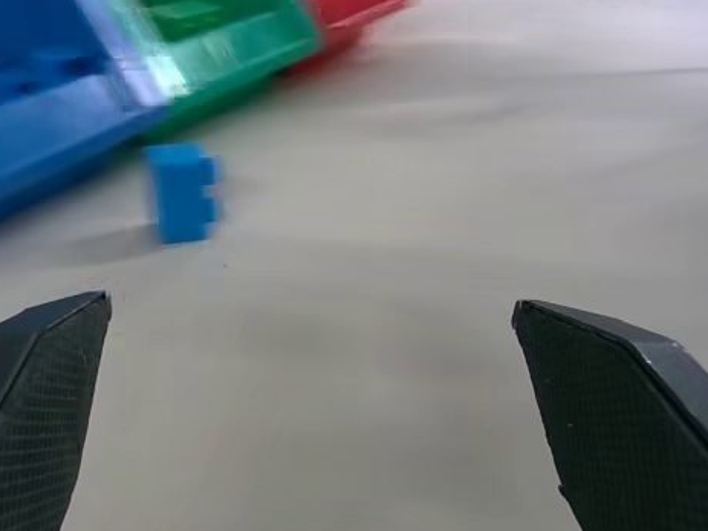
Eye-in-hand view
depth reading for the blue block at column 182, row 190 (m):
0.210
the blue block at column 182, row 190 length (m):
0.035
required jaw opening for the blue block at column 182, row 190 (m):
0.022
